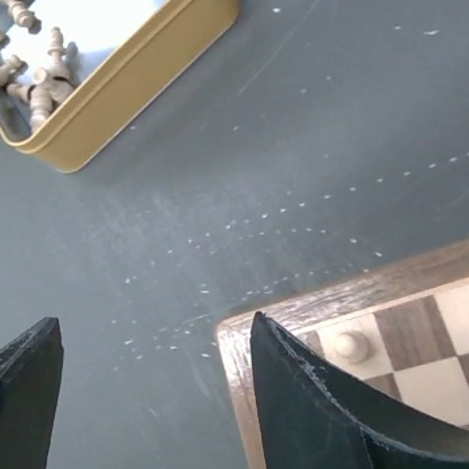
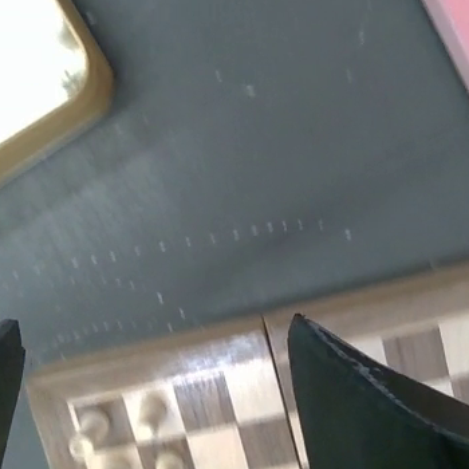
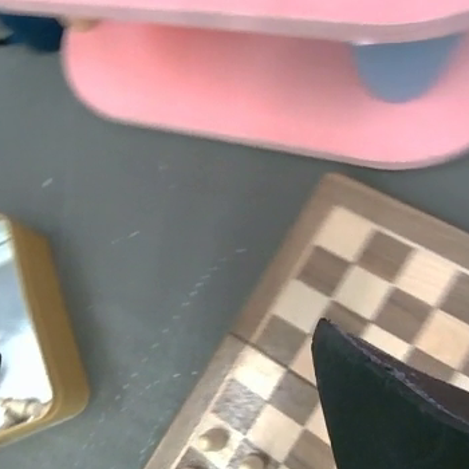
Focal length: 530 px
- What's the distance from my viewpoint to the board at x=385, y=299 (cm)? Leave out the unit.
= 36.3
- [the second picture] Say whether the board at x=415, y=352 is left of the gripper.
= No.
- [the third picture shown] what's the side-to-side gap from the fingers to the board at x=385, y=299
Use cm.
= 15.3 right
